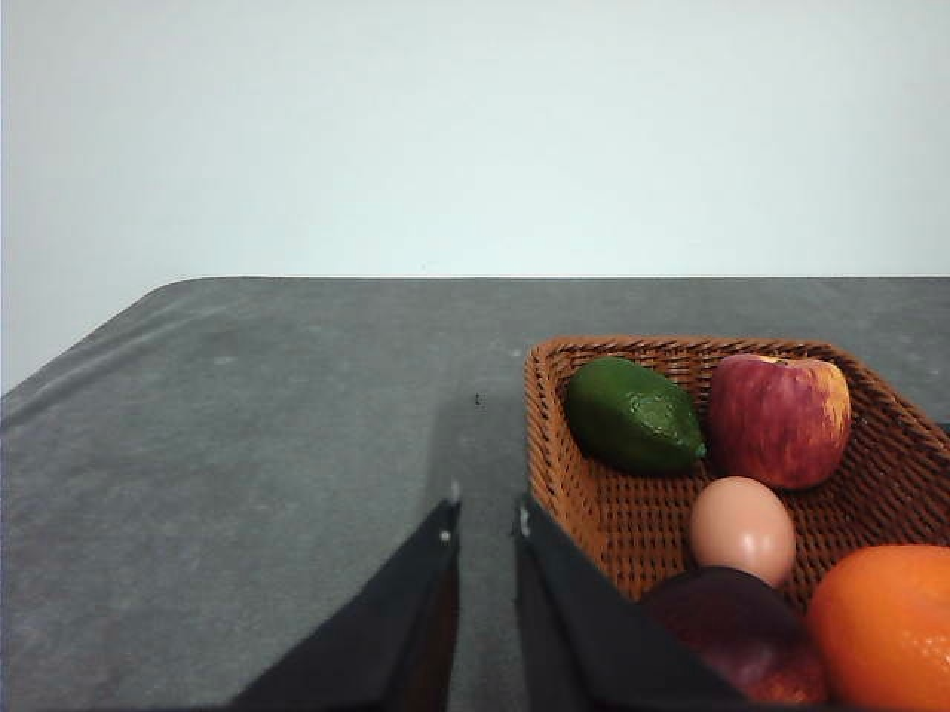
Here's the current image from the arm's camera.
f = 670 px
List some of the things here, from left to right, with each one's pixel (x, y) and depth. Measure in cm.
green avocado: [625, 414], 36.3 cm
red apple: [738, 625], 20.8 cm
brown egg: [742, 524], 28.6 cm
red apple: [778, 423], 33.6 cm
orange fruit: [879, 619], 21.7 cm
brown wicker basket: [891, 484], 33.2 cm

